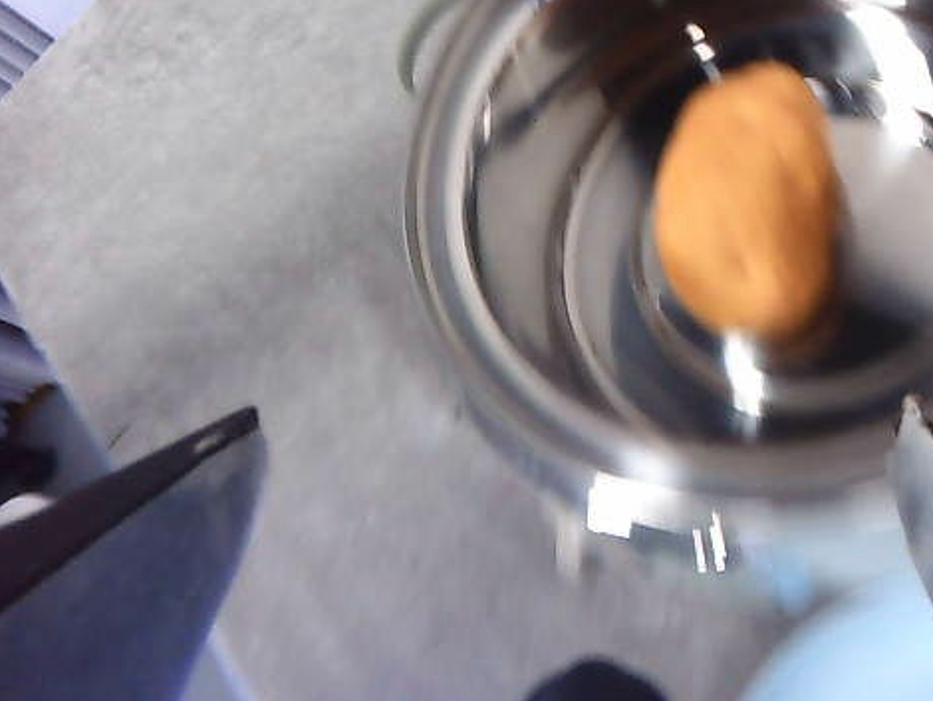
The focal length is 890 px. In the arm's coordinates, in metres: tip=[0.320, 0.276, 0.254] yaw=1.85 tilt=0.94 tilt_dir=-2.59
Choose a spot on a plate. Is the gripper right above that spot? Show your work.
Plate: pixel (864, 680)
Spot straight below the gripper: (793, 633)
Gap right in the picture ≈ 0.023 m
Gap up in the picture ≈ -0.016 m
Picture right, in the arm's axes = (cos(yaw), sin(yaw)) = (cos(1.85), sin(1.85)) = (-0.276, 0.961)
Picture up, in the arm's axes = (-sin(yaw), cos(yaw)) = (-0.961, -0.276)
Move = gap right × picture right + gap up × picture up = 0.023 × (-0.276, 0.961) + (-0.016) × (-0.961, -0.276) = (0.009, 0.027) m
Target = tip + move = (0.320, 0.276) + (0.009, 0.027) = (0.329, 0.303) m
Distance to move = √(0.009² + 0.027²) = 0.028 m
Lined up (within 0.02 m)? 0.028 ≥ 0.02, so no
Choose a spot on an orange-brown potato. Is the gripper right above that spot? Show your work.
Orange-brown potato: pixel (745, 203)
Spot straight below the gripper: (793, 633)
Gap right in the picture ≈ 0.013 m (measured in the arm's xy plane; from this camera angle, the point appears left of the landing spot)
Gap up in the picture ≈ 0.113 m
Picture right, in the arm's axes = (cos(yaw), sin(yaw)) = (cos(1.85), sin(1.85)) = (-0.276, 0.961)
Picture up, in the arm's axes = (-sin(yaw), cos(yaw)) = (-0.961, -0.276)
Move = gap right × picture right + gap up × picture up = 0.013 × (-0.276, 0.961) + 0.113 × (-0.961, -0.276) = (-0.112, -0.019) m
Target = tip + move = (0.320, 0.276) + (-0.112, -0.019) = (0.208, 0.257) m
Distance to move = √((-0.112)² + (-0.019)²) = 0.114 m
Lined up (within 0.02 m)? 0.114 ≥ 0.02, so no
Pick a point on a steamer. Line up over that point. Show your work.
Steamer: pixel (467, 282)
Spot straight below the gripper: (793, 633)
Gap right in the picture ≈ -0.078 m
Gap up in the picture ≈ 0.093 m
Picture right, in the arm's axes = (cos(yaw), sin(yaw)) = (cos(1.85), sin(1.85)) = (-0.276, 0.961)
Picture up, in the arm's axes = (-sin(yaw), cos(yaw)) = (-0.961, -0.276)
Move = gap right × picture right + gap up × picture up = -0.078 × (-0.276, 0.961) + 0.093 × (-0.961, -0.276) = (-0.068, -0.101) m
Target = tip + move = (0.320, 0.276) + (-0.068, -0.101) = (0.252, 0.175) m
Distance to move = √((-0.068)² + (-0.101)²) = 0.122 m
Lined up to begin with (within 0.02 m)? 0.122 ≥ 0.02, so no
